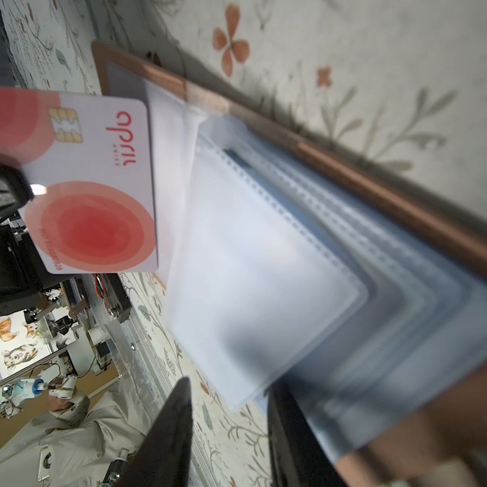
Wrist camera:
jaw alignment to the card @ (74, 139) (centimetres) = left by 5.8; up by 7.4
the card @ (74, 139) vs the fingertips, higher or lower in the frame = higher
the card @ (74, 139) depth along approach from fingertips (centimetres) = 3.9
